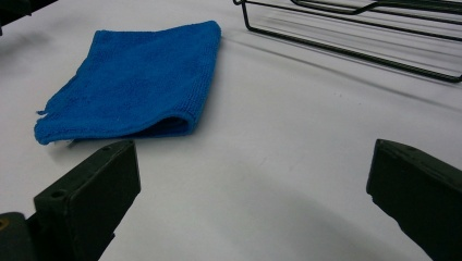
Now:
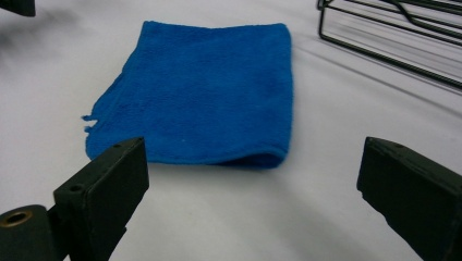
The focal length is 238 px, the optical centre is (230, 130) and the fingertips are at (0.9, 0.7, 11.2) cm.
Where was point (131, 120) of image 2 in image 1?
[78, 110]
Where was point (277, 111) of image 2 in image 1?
[192, 86]
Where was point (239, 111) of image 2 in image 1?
[165, 92]
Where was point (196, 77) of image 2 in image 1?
[136, 71]
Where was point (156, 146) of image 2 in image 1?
[93, 125]
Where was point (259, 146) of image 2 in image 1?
[169, 111]
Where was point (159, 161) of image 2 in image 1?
[93, 136]
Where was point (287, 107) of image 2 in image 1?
[200, 82]
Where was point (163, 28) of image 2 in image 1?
[113, 35]
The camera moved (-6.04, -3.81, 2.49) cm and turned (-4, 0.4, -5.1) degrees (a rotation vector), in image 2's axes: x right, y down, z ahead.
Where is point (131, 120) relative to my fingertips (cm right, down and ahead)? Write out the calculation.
Match in image 1: (78, 110)
Lens distortion: small
Without the rotation = (78, 110) rotated by (4, -0.4, 5.1) degrees = (77, 79)
Shift in x = 77 − 131 = -54 px
Pixels from centre = 77 − 230 = -153 px
Depth = (focal length × move right − pixels from centre × move ahead) ÷ shift = (238 × (-6.04) − (-153) × 2.49) ÷ (-54) = (-1437.52 − (-380.97)) ÷ (-54) = -1056.55 ÷ (-54) = 19.6 cm
Right of the camera = (x − centre x) × depth ÷ focal length = (131 − 230) × 19.6 ÷ 238 = -8.2 cm
Down from the camera = (y − centre y) × depth ÷ focal length = (120 − 130) × 19.6 ÷ 238 = -0.8 cm
Offset = (right, down, depth) − fingertips = (-8.2, -0.8, 19.6) − (0.9, 0.7, 11.2) = (-9.1, -1.5, 8.4) cm
Would the fingertips close on that exact spot? no
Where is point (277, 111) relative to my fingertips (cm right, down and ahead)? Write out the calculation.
Match in image 1: (192, 86)
Lens distortion: small
Without the rotation = (192, 86) rotated by (4, -0.4, 5.1) degrees = (195, 65)
Shift in x = 195 − 277 = -82 px
Pixels from centre = 195 − 230 = -35 px
Depth = (focal length × move right − pixels from centre × move ahead) ÷ shift = (238 × (-6.04) − (-35) × 2.49) ÷ (-82) = (-1437.52 − (-87.15)) ÷ (-82) = -1350.37 ÷ (-82) = 16.5 cm
Right of the camera = (x − centre x) × depth ÷ focal length = (277 − 230) × 16.5 ÷ 238 = 3.3 cm
Down from the camera = (y − centre y) × depth ÷ focal length = (111 − 130) × 16.5 ÷ 238 = -1.3 cm
Offset = (right, down, depth) − fingertips = (3.3, -1.3, 16.5) − (0.9, 0.7, 11.2) = (2.4, -2.0, 5.3) cm
Would the fingertips close on that exact spot? no
